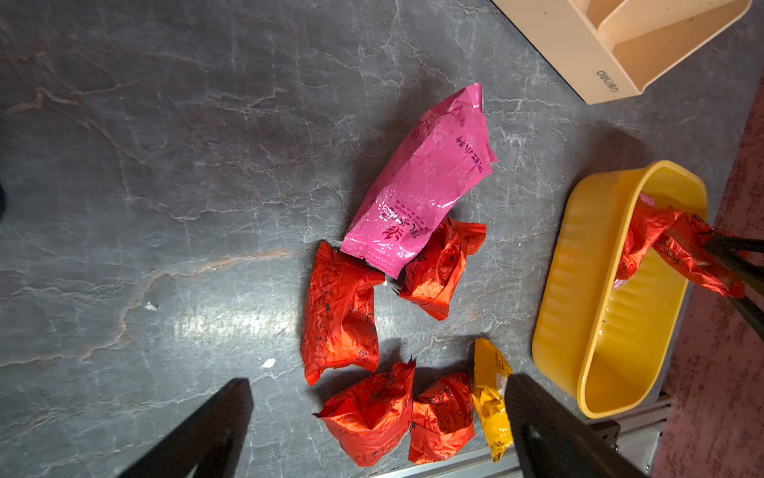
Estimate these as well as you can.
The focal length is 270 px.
the red tea bag at (x=679, y=243) L-R distance from jaws (centimetres; count right as positive):
27
the red tea bag at (x=679, y=243) ahead of fingertips along the approach axis (centimetres):
15
